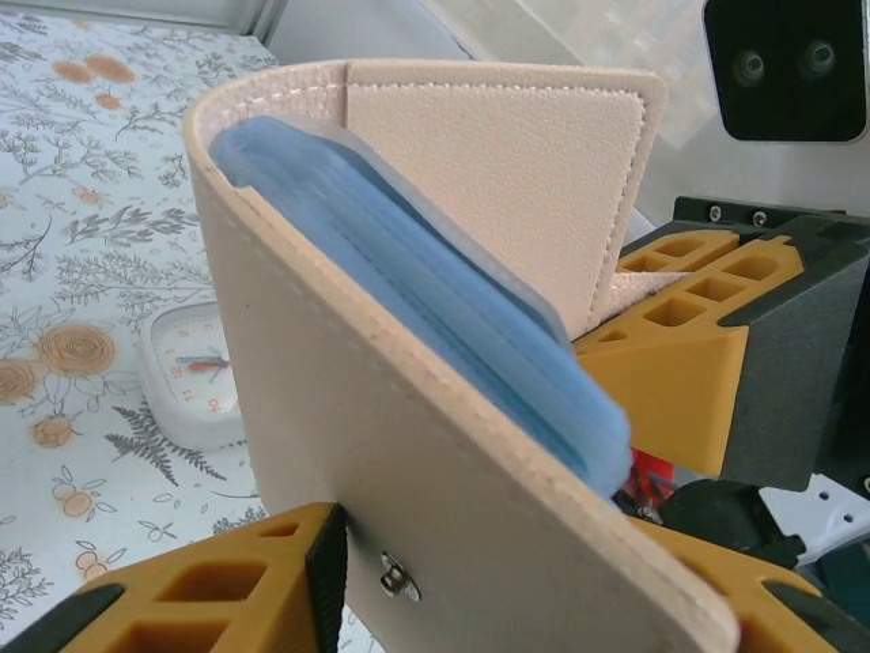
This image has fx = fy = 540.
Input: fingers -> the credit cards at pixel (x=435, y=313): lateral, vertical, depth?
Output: Estimate: 1 millimeter left, 41 millimeters up and 0 millimeters back.
